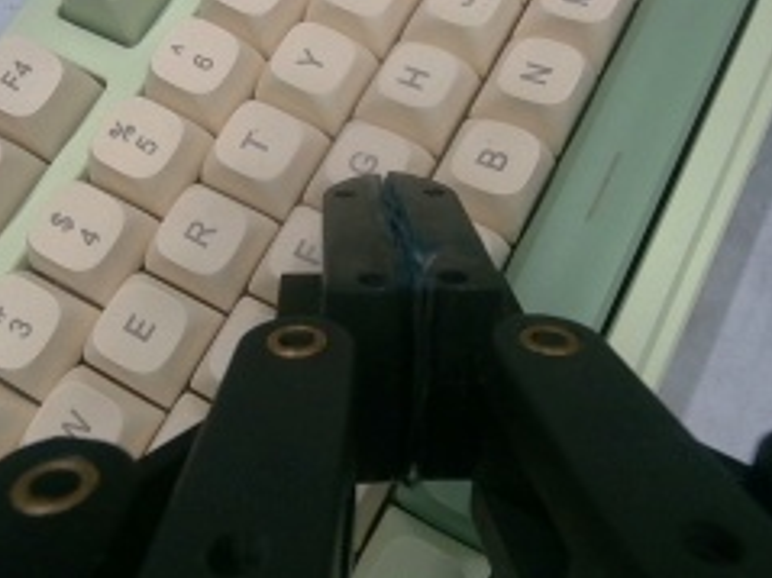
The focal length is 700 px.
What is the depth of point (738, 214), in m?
0.138
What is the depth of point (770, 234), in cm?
13.6
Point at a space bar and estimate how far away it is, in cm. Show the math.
Location: (589, 224)
Endpoints: (592, 107), (680, 147)
Apparent span = √((680 - 592)² + (147 - 107)²) = 97 px
Actual span ≈ 1.6 cm
Distance = focal length · actual span / apparent span = 700 · 1.6 / 97 = 11.5 cm
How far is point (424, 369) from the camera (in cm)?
8.3
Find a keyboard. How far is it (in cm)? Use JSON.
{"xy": [528, 46], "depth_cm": 12.4}
